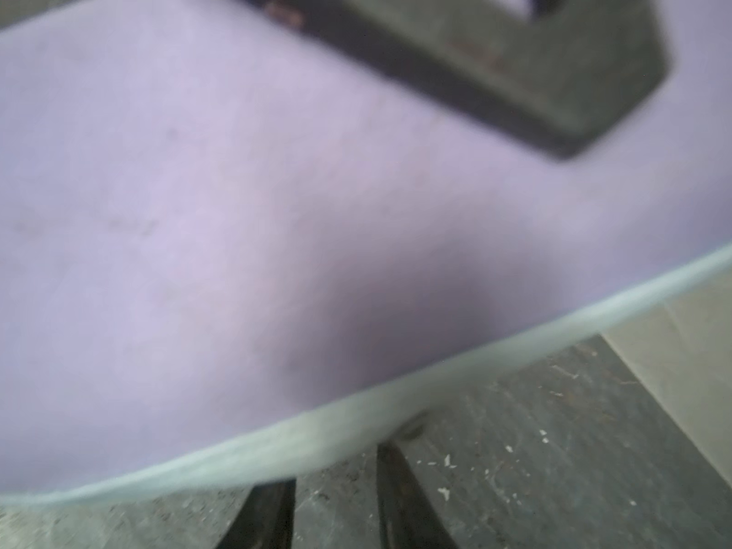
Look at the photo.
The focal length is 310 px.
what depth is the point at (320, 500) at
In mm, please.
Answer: The point at (320, 500) sits about 234 mm away.
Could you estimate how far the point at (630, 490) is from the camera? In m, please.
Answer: Close to 0.352 m.
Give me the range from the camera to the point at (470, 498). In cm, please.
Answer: 28.0 cm.
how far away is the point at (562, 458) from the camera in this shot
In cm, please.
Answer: It's about 33.8 cm away.
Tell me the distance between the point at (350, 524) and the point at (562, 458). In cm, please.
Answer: ~23.9 cm
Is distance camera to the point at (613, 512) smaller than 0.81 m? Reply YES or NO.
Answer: YES
